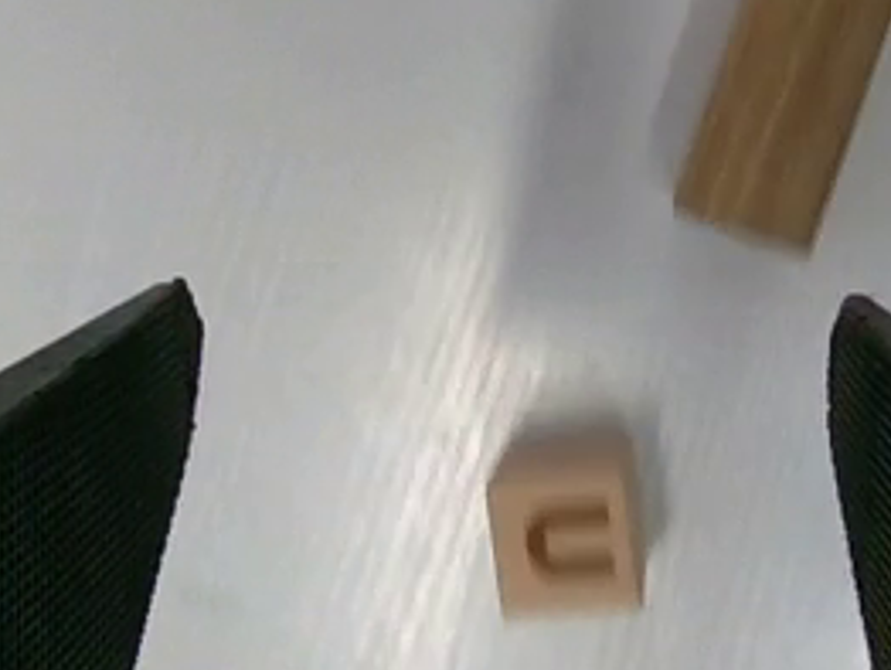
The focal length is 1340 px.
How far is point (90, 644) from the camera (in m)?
0.12
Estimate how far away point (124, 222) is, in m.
0.31
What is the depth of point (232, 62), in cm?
30.9
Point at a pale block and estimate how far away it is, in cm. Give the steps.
Position in the image: (569, 542)
Endpoints: (556, 437), (576, 609)
Span in the image = sqrt((576 - 556)**2 + (609 - 437)**2) = 173 px
True span ~ 3.9 cm
Depth = focal length * true span / span in the image = 1340 * 3.9 / 173 = 30.2 cm
